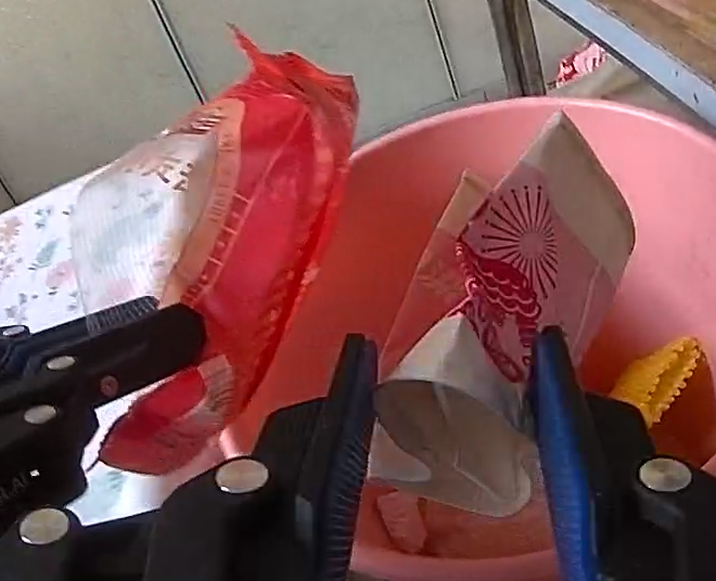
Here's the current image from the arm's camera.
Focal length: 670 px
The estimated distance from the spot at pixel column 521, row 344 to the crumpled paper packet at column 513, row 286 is 0.012 m.
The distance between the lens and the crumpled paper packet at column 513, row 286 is 0.132 m.
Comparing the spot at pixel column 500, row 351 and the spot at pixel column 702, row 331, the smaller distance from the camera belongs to the spot at pixel column 500, row 351.
